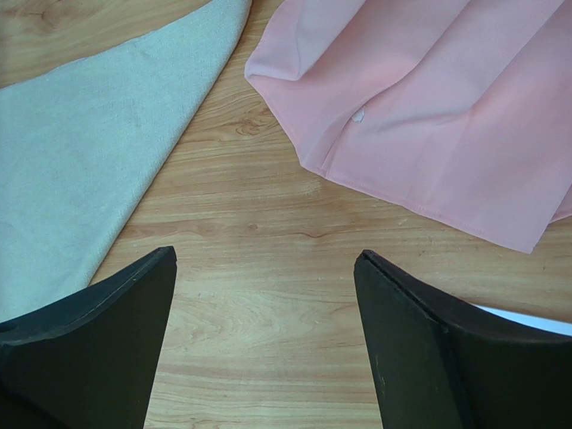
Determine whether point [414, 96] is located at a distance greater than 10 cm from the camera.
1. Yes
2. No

1. Yes

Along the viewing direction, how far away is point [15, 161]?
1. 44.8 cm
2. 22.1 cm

1. 44.8 cm

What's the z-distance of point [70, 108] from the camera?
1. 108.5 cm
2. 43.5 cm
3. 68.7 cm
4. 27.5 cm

2. 43.5 cm

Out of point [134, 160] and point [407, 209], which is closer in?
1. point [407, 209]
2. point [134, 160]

1. point [407, 209]

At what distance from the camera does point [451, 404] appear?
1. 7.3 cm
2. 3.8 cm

1. 7.3 cm

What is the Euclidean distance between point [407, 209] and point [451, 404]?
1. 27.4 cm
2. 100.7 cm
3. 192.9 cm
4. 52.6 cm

1. 27.4 cm

